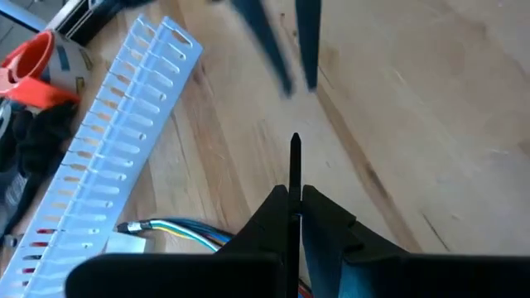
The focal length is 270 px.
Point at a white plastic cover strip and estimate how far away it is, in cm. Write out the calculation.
Position in the image: (72, 223)
Endpoints: (68, 149), (134, 183)
Size in the image = √((134 − 68)² + (183 − 149)²) = 74 px
Physical size ≈ 6.9 cm
Distance from the camera = focal length × physical size / size in the image = 270 × 6.9 / 74 = 25.2 cm
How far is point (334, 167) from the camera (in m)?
0.17
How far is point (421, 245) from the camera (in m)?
0.14
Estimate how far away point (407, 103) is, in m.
0.16
